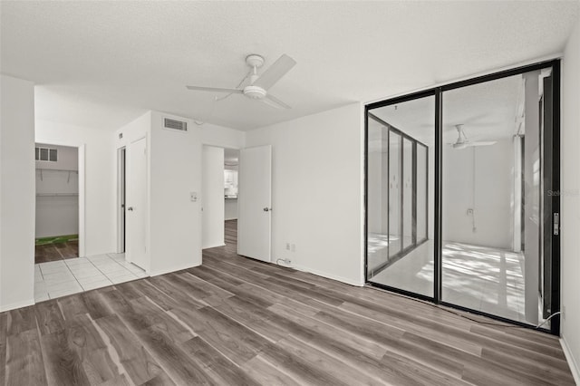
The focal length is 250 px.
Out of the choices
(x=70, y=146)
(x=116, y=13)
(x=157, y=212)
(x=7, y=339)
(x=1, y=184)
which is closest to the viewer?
(x=116, y=13)

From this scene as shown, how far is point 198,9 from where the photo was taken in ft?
5.62

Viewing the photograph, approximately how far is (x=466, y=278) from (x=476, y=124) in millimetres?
1701

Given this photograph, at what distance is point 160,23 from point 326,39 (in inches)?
49.9

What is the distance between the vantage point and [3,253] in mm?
2695

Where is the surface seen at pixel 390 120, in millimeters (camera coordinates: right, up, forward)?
(1440, 1049, 3609)

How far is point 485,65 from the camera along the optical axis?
8.02 feet

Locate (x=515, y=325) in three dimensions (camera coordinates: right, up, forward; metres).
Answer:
(2.18, -1.29, 2.43)

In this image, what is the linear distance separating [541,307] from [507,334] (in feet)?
1.44

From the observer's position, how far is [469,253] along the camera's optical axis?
282cm

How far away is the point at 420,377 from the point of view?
1.75 metres

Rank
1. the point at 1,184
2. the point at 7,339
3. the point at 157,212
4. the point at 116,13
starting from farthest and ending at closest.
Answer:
the point at 157,212 → the point at 1,184 → the point at 7,339 → the point at 116,13

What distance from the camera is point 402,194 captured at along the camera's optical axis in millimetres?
3518

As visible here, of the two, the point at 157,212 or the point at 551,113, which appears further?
the point at 157,212

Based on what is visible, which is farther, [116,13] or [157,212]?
[157,212]

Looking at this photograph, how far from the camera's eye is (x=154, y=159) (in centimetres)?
385

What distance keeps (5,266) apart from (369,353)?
3.80 metres

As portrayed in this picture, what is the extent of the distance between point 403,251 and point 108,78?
4.30 m

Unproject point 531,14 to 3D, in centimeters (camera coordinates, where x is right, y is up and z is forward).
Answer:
(167, 124, 174)

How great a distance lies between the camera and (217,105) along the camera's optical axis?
365 centimetres

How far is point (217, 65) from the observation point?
8.07ft

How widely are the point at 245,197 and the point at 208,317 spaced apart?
8.94 feet

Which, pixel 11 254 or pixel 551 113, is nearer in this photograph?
pixel 551 113
